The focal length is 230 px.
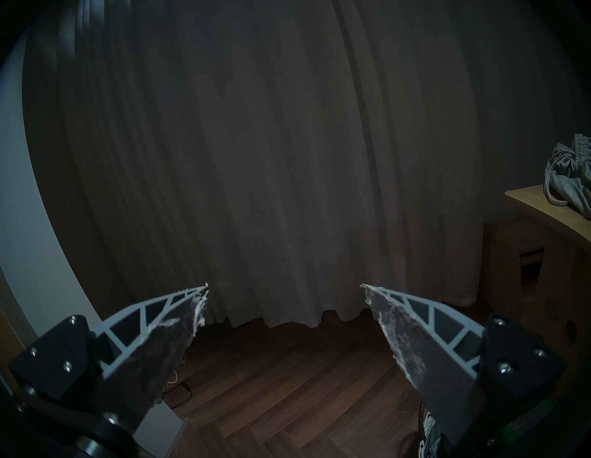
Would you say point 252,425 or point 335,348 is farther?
point 335,348

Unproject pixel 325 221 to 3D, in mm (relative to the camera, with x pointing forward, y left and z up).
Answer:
(1045, -156, 32)

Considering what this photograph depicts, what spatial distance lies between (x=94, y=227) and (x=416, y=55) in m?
2.109

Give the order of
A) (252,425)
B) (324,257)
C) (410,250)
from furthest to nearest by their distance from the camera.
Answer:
(324,257), (410,250), (252,425)

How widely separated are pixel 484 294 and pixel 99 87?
244.9 cm

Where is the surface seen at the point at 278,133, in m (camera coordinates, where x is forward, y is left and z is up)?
(0.978, 0.059, 0.419)

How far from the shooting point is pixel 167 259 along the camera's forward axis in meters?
1.357

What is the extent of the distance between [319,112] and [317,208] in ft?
1.351

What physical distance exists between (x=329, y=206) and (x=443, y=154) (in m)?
0.535

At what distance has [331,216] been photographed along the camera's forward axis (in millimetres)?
1038

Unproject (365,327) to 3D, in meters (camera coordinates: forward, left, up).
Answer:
(1.121, -0.380, -0.518)

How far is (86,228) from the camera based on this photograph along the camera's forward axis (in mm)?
1337

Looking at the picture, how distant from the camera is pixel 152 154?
1123 mm

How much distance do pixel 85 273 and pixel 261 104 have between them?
1.544 m

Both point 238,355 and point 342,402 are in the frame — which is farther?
point 238,355

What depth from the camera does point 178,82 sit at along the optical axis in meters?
0.968

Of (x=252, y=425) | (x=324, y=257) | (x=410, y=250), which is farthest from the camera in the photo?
(x=324, y=257)

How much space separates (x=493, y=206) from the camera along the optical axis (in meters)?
0.920

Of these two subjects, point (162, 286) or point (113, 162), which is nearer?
point (113, 162)

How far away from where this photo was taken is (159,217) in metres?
1.263

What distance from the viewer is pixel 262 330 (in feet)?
4.229

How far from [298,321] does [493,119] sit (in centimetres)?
139.7

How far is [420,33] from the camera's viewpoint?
0.733 meters
